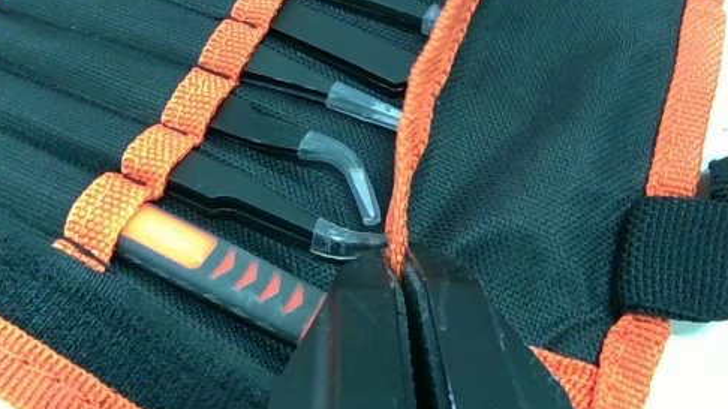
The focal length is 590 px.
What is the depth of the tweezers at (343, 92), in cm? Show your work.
Physical span ≈ 3.4 cm
Endpoints: (248, 61), (399, 111)
Apparent span = √((399 − 248)² + (111 − 61)²) = 159 px
Distance from the camera = focal length × physical span ÷ apparent span = 590 × 3.4 ÷ 159 = 12.6 cm
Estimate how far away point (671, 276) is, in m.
0.102
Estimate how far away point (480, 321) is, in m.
0.070
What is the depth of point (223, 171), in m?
0.113
